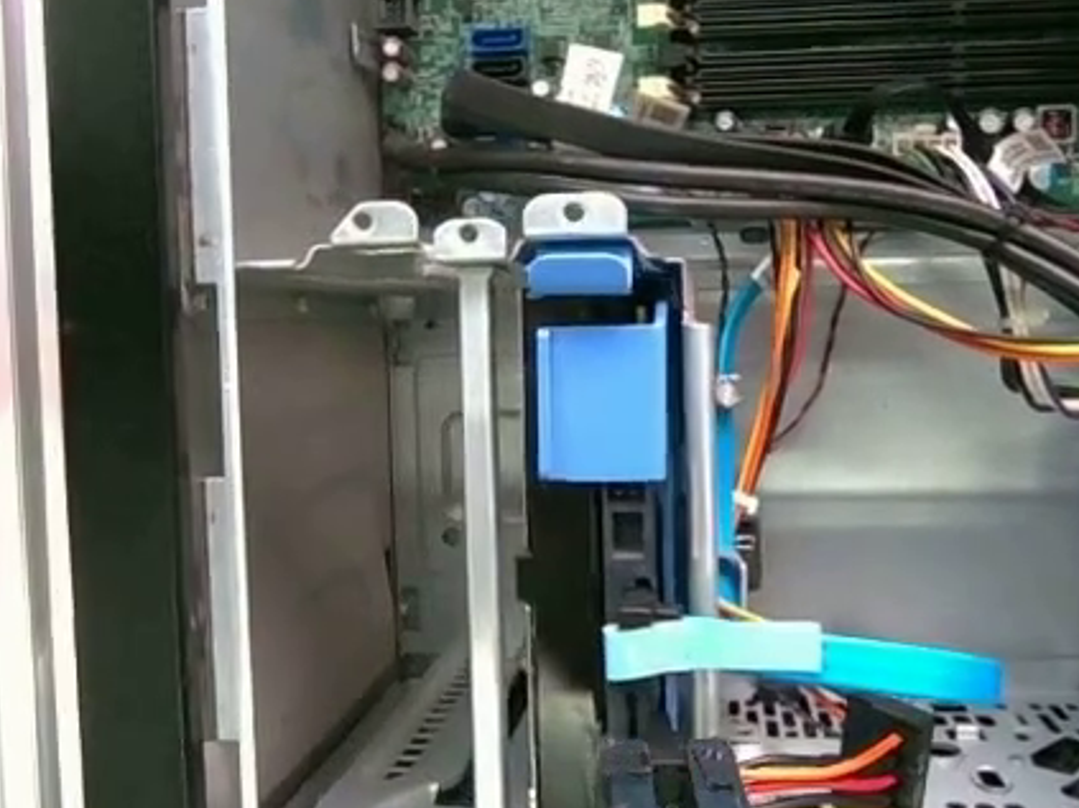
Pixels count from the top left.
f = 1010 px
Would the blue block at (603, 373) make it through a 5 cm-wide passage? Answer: Yes.
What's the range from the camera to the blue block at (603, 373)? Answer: 16.8 cm.
